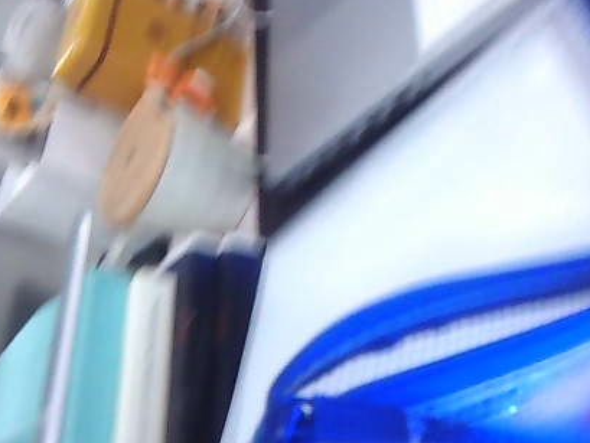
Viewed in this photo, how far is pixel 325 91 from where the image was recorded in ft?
1.287

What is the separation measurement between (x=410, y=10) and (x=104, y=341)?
0.253 metres

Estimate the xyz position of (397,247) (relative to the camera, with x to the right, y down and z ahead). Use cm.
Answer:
(5.2, 1.3, 33.2)

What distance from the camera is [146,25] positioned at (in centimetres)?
51.2

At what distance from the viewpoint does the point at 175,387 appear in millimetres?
371

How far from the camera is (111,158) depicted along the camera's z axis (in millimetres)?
499

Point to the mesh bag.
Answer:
(488,201)

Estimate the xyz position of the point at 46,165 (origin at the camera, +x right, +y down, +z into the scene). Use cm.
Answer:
(-18.2, -4.1, 49.8)

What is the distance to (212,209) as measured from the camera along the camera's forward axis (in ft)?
1.519

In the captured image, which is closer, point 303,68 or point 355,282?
point 355,282

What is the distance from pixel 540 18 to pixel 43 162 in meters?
0.357

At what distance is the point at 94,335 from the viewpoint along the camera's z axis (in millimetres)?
387

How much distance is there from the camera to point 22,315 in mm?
617

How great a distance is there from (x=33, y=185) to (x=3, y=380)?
5.84 inches

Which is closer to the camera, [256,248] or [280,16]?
[256,248]

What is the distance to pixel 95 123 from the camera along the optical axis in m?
0.526

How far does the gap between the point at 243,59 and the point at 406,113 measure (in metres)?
0.250

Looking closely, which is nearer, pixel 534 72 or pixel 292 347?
pixel 534 72
